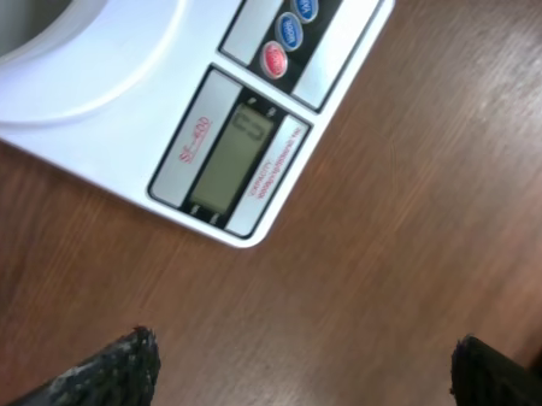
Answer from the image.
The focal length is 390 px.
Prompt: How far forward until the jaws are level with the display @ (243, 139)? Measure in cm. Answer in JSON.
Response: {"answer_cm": 11.4}

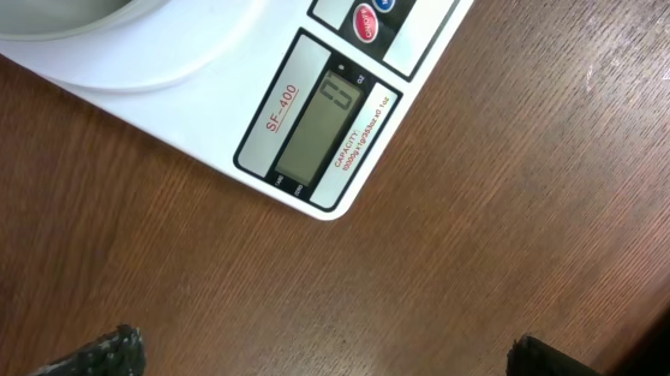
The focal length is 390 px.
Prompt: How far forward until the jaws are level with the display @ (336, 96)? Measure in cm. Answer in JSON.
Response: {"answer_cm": 11.5}

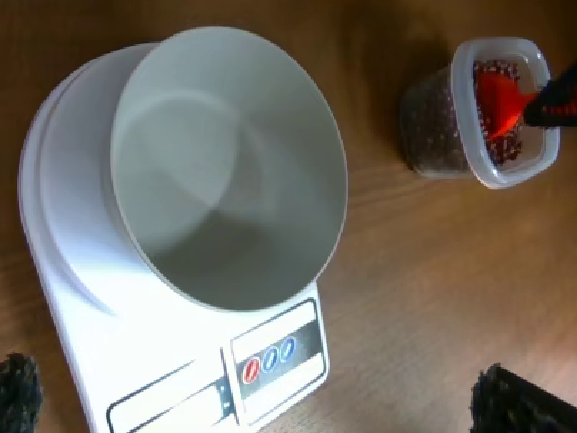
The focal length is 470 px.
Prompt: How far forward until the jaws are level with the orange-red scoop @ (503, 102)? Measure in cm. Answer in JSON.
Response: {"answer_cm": 33.5}

